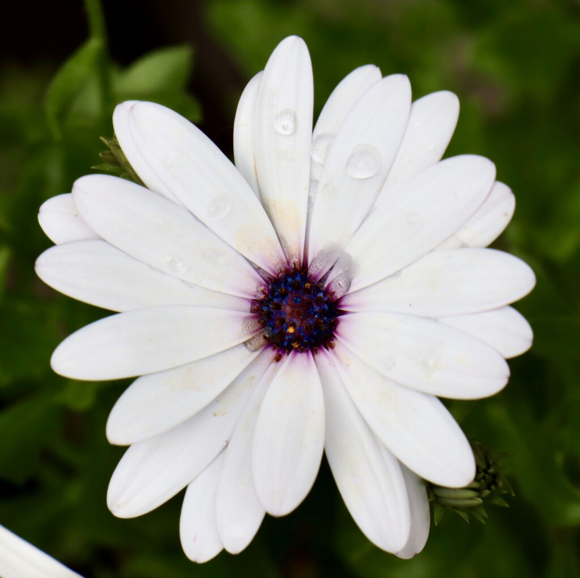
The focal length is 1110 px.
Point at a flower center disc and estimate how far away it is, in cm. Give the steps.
Position in the image: (298, 314)
Endpoints: (269, 283), (328, 347)
Apparent span = sqrt((328 - 269)^2 + (347 - 283)^2) = 87 px
Actual span ≈ 1.1 cm
Distance = focal length * actual span / apparent span = 1110 * 1.1 / 87 = 14.0 cm
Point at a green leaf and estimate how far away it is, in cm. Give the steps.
Position in the image: (71, 83)
Endpoints: (48, 125), (94, 38)
Apparent span = sqrt((94 - 48)^2 + (125 - 38)^2) = 98 px
Actual span ≈ 1.5 cm
Distance = focal length * actual span / apparent span = 1110 * 1.5 / 98 = 17.0 cm
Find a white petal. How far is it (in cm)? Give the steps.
Position in the image: (285, 142)
Endpoints: (287, 38), (289, 259)
Apparent span = sqrt((289 - 287)^2 + (259 - 38)^2) = 221 px
Actual span ≈ 2.7 cm
Distance = focal length * actual span / apparent span = 1110 * 2.7 / 221 = 13.6 cm
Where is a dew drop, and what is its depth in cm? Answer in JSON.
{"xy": [363, 162], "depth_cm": 13.1}
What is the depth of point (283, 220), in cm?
13.8
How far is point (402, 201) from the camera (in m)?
0.130
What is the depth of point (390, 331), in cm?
13.2
